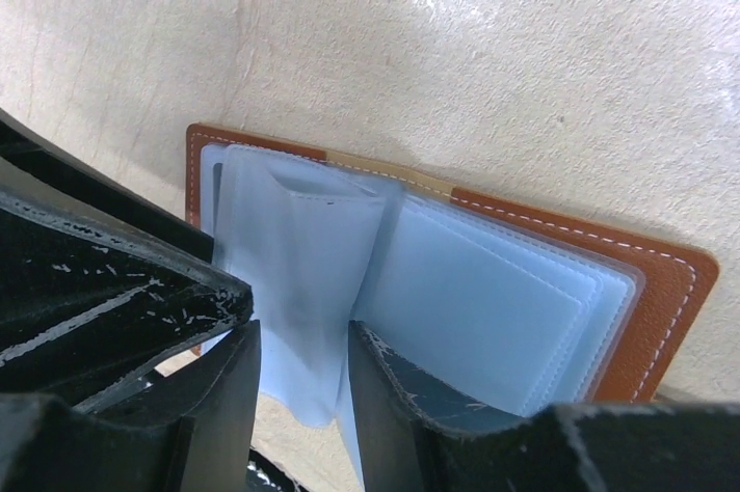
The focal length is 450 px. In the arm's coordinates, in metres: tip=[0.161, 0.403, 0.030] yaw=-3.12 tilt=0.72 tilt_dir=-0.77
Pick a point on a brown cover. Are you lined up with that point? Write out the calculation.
Brown cover: pixel (680, 269)
Spot straight below the gripper: (304, 333)
Error right in the image: about 0.095 m
Error up in the image: about 0.035 m
Image right, in the arm's axes = (cos(yaw), sin(yaw)) = (cos(-3.12), sin(-3.12)) = (-1.000, -0.022)
Image up, in the arm's axes = (-sin(yaw), cos(yaw)) = (0.022, -1.000)
Move = error right * image right + error up * image up = 0.095 * (-1.000, -0.022) + 0.035 * (0.022, -1.000) = (-0.094, -0.037) m
New position = tip + move = (0.161, 0.403) + (-0.094, -0.037) = (0.067, 0.366) m
Distance to move = sqrt((-0.094)^2 + (-0.037)^2) = 0.101 m
Lined up (within 0.02 m)? 0.101 >= 0.02, so no
